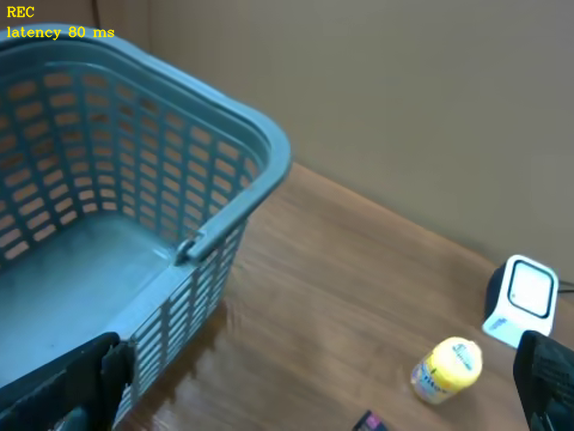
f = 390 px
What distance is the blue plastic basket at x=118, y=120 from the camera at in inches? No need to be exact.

19

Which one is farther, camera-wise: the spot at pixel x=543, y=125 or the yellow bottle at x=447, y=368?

spot at pixel x=543, y=125

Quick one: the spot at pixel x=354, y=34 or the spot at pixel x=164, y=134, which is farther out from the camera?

spot at pixel x=354, y=34

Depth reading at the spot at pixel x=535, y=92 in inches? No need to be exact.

21

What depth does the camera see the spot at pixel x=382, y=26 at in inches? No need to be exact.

23

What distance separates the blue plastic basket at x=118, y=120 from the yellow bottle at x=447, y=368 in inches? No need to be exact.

19

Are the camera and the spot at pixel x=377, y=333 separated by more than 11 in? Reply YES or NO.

YES

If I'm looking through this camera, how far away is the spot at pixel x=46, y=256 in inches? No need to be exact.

20

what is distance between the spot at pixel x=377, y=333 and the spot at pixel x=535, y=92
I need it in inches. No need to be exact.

17

